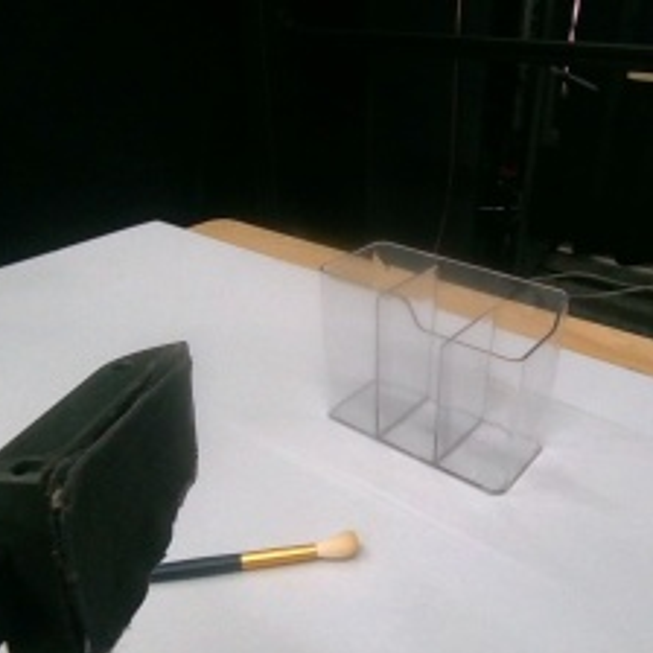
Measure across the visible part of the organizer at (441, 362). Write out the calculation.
Real size ~ 11.5 cm
Edge pixels: (405, 452), (458, 261)
Size in the image = sqrt((458 - 405)**2 + (452 - 261)**2) = 198 px
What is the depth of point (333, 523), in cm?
32.5
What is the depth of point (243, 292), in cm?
56.9
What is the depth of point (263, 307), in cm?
54.2
